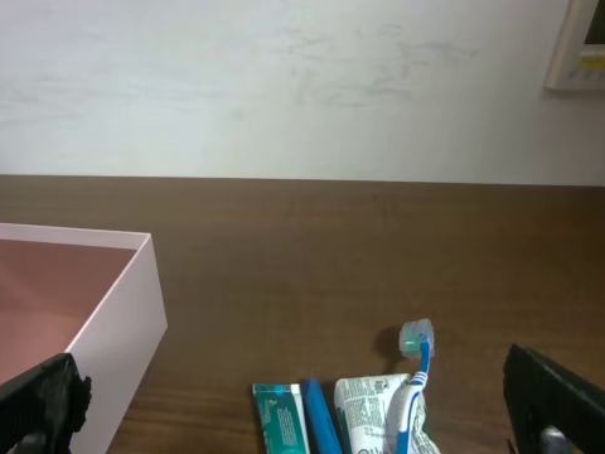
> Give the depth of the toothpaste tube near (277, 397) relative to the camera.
0.276 m.
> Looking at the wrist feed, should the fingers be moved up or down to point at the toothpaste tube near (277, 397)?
Down.
